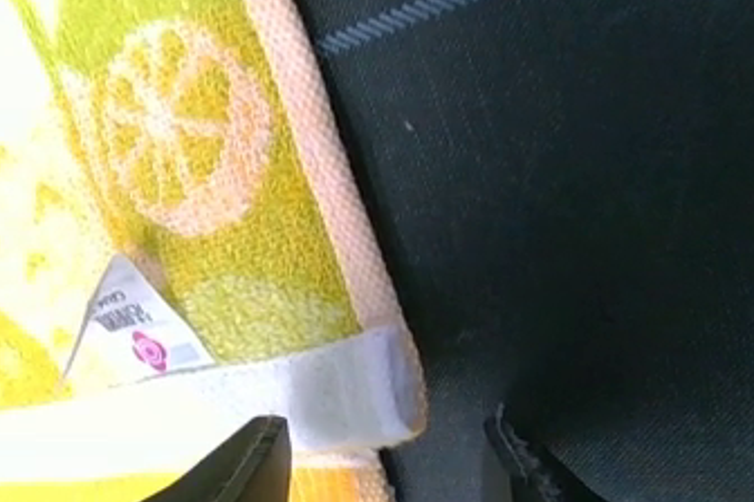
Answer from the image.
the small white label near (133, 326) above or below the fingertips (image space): above
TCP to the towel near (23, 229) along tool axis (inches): 2
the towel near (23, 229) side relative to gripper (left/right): left
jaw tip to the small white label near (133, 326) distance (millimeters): 60
